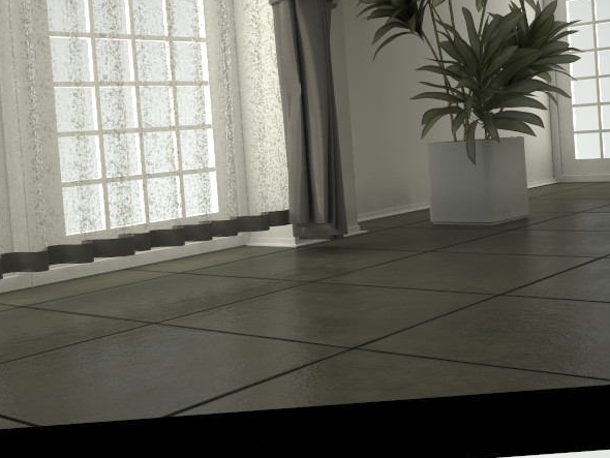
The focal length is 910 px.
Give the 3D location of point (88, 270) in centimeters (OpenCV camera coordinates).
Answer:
(-74, 14, 314)

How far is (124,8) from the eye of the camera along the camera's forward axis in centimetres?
288

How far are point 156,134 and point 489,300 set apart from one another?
130 centimetres

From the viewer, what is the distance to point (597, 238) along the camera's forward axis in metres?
3.15

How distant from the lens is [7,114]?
2.61 metres

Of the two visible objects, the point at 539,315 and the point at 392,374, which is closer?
the point at 392,374

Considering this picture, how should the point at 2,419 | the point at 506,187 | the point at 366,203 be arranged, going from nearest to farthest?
the point at 2,419
the point at 506,187
the point at 366,203

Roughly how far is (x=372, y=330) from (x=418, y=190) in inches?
110

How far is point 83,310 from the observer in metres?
2.49

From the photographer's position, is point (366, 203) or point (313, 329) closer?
point (313, 329)

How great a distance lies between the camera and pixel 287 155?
3.37m

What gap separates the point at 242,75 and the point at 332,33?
636 millimetres

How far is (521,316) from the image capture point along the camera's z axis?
2002 millimetres

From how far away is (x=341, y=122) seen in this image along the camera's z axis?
12.4 ft

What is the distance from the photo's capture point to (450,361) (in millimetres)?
1679

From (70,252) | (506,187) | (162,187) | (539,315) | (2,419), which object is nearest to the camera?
(2,419)

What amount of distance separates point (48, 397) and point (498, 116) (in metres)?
2.61

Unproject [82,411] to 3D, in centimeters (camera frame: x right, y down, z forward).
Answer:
(-37, 30, 154)

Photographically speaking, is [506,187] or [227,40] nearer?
[227,40]

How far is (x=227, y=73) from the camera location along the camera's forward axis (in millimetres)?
3132

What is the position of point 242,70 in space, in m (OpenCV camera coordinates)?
(-0.22, -0.57, 3.24)

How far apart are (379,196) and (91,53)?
6.62 feet

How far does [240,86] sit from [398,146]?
4.95ft
